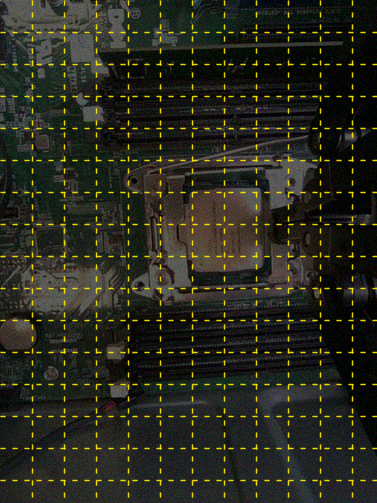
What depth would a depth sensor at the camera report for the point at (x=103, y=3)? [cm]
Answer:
16.0 cm
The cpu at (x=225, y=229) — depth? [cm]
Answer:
16.7 cm
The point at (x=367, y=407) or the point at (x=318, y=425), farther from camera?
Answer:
the point at (x=318, y=425)
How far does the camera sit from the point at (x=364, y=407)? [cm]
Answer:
7.6 cm
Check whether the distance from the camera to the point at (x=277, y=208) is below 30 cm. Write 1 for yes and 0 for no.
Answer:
1
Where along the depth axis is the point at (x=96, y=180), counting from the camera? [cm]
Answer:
16.9 cm
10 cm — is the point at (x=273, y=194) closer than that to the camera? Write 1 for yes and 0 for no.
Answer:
0
